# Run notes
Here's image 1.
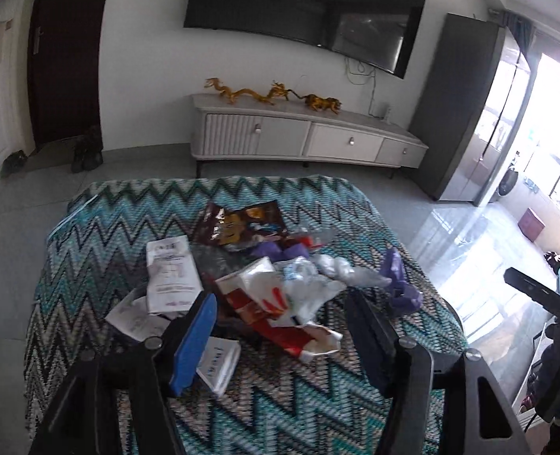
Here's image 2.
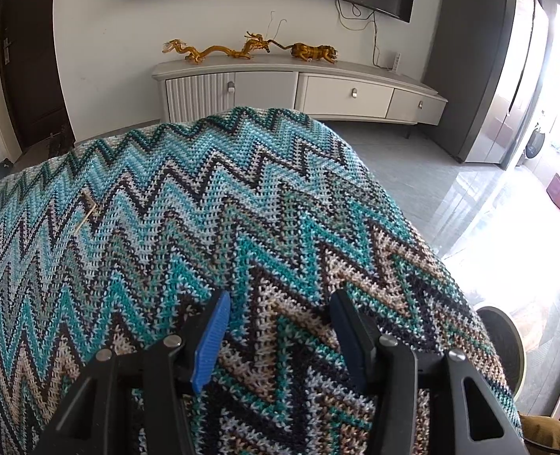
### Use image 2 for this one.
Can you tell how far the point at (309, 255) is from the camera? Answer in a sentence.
Seen from the camera, the point at (309, 255) lies at a depth of 0.146 m.

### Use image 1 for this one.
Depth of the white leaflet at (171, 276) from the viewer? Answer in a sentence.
Along the camera's viewing axis, the white leaflet at (171, 276) is 0.216 m out.

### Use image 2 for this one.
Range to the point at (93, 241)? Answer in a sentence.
The distance between the camera and the point at (93, 241) comes out to 0.134 m.

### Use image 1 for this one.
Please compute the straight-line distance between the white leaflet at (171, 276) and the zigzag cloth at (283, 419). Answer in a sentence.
The estimated distance from the zigzag cloth at (283, 419) to the white leaflet at (171, 276) is 0.178 m.

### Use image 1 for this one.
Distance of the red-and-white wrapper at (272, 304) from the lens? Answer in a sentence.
The camera depth at the red-and-white wrapper at (272, 304) is 0.216 m.

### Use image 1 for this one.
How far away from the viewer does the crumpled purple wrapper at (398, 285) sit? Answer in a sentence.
The crumpled purple wrapper at (398, 285) sits 0.298 m from the camera.

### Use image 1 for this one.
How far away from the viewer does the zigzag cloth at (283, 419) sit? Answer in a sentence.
The zigzag cloth at (283, 419) lies at roughly 0.179 m from the camera.

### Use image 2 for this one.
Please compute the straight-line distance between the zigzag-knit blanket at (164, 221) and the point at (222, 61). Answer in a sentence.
The vector from the zigzag-knit blanket at (164, 221) to the point at (222, 61) has a length of 1.029 m.

